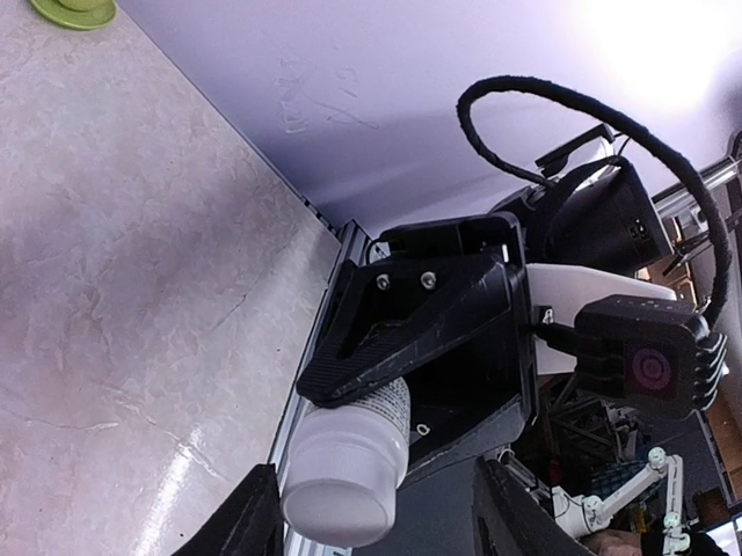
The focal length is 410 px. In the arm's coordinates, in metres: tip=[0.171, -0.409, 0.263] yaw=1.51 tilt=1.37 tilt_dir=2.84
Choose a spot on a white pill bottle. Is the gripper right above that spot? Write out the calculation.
White pill bottle: at (348, 463)
Spot straight below the gripper: (377, 481)
Gap right in the image ≈ -0.012 m
Gap up in the image ≈ 0.001 m
Image right, in the arm's axes = (cos(yaw), sin(yaw)) = (cos(1.51), sin(1.51)) = (0.061, 0.998)
Image up, in the arm's axes = (-sin(yaw), cos(yaw)) = (-0.998, 0.061)
Move = gap right · image right + gap up · image up = -0.012 · (0.061, 0.998) + 0.001 · (-0.998, 0.061) = (-0.002, -0.012) m
Target = tip + move = (0.171, -0.409) + (-0.002, -0.012) = (0.169, -0.421) m
Distance to move = √((-0.002)² + (-0.012)²) = 0.012 m
Lined up (within 0.02 m)? 0.012 < 0.02, so yes
